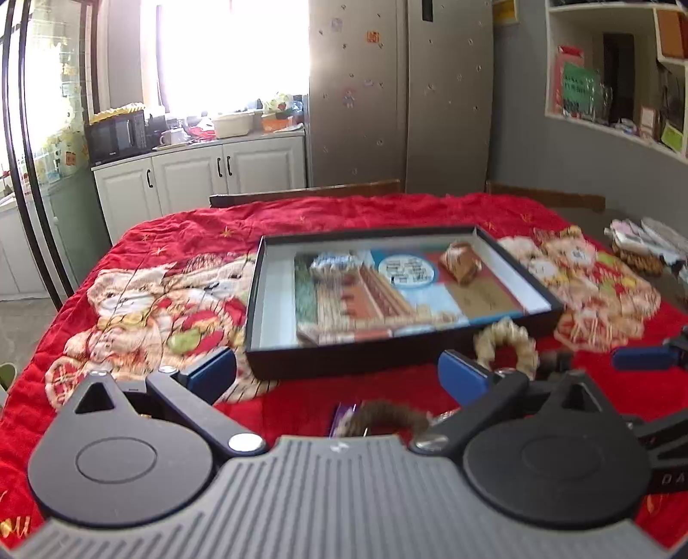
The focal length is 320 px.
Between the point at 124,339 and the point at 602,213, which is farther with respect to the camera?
the point at 602,213

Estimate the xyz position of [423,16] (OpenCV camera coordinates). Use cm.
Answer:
(37.8, -117.5, 107.5)

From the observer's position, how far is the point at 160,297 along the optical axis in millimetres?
374

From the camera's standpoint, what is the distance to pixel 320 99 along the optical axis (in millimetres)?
1250

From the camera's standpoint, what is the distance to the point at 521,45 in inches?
41.64

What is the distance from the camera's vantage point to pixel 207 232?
0.530 m

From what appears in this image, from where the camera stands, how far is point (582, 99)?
0.866m

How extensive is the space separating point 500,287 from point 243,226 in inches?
16.65

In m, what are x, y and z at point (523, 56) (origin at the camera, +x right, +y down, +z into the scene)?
(0.874, -1.037, 1.081)

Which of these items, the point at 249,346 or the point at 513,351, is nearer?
the point at 249,346

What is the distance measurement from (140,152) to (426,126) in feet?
5.249

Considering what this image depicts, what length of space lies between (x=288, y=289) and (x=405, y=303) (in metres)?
0.138

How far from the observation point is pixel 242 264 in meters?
0.442

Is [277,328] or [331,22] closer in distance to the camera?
[277,328]

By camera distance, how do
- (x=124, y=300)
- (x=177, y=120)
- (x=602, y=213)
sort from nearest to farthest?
(x=124, y=300), (x=602, y=213), (x=177, y=120)

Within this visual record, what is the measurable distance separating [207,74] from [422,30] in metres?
1.462

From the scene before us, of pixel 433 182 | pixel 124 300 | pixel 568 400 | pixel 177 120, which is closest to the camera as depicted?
pixel 568 400

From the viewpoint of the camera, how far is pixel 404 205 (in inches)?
24.82

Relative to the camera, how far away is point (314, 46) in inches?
43.94

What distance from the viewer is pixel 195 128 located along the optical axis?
1665 mm

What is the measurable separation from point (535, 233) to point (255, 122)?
1701 mm

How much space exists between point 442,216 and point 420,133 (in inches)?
38.47

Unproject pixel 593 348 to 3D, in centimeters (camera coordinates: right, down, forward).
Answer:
(28.6, 8.5, 27.0)
